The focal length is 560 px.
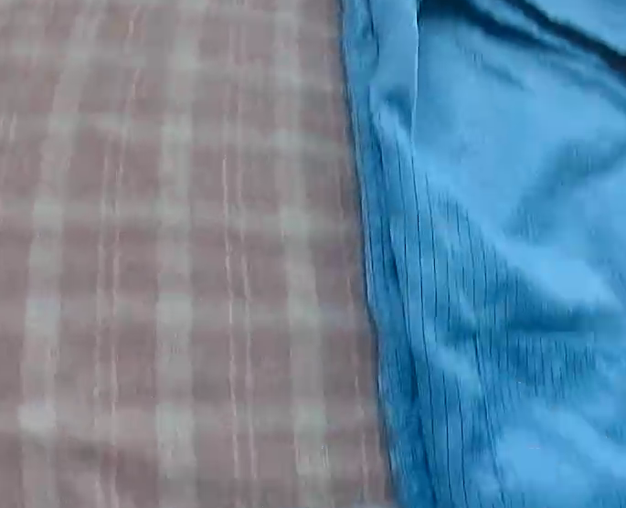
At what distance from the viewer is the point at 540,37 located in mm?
317

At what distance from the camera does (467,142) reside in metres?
0.265

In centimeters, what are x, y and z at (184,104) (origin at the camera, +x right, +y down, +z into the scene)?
(-5.9, -6.8, 24.2)

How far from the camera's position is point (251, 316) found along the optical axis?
0.214 m

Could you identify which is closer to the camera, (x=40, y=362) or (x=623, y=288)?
(x=40, y=362)

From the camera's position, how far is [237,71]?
0.259m

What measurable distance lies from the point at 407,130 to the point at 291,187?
0.055 m

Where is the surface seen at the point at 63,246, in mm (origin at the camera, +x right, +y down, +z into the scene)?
(-96, -7, 201)

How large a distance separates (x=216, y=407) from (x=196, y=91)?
14.1 centimetres

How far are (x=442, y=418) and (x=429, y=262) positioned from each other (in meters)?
0.058

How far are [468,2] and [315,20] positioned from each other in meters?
0.090

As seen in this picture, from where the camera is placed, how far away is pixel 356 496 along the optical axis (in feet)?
0.649

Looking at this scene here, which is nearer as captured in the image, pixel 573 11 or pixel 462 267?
pixel 462 267

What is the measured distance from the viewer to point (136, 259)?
0.208 m

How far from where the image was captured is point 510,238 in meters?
0.243

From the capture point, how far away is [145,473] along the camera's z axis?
7.01 inches

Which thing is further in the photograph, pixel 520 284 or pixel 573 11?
pixel 573 11

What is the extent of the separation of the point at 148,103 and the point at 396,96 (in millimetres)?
109

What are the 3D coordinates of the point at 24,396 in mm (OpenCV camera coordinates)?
(-104, 43, 175)

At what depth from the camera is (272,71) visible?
26.6 centimetres

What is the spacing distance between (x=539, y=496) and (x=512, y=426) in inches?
1.16
